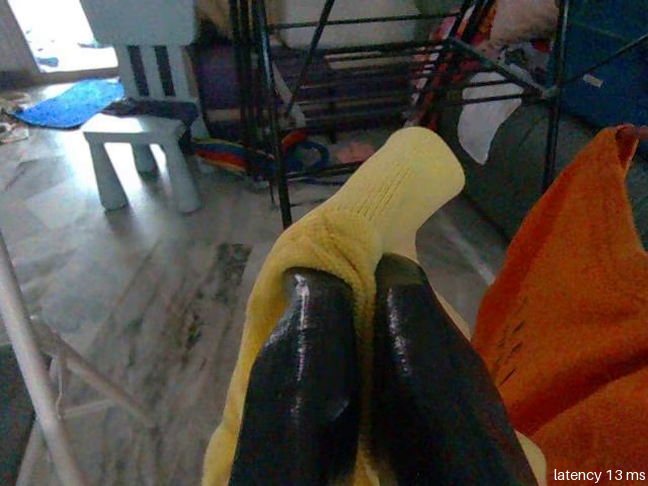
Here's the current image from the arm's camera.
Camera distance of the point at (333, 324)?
Roughly 2.5 inches from the viewpoint.
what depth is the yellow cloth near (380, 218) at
It's about 3.5 inches away.
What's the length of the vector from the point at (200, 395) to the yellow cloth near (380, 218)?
32.6 inches or so.
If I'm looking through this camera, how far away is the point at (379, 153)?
Roughly 4.5 inches from the viewpoint.
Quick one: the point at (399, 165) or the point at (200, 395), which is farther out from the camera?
Probably the point at (200, 395).
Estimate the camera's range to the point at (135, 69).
Somewhere near 45.9 inches.
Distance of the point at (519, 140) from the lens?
Its depth is about 36.2 inches.
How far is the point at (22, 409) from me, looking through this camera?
Estimated at 16.1 inches.
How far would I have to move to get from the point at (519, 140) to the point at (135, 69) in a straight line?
About 41.4 inches.
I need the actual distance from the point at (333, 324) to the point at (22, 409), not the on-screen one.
19.2 inches
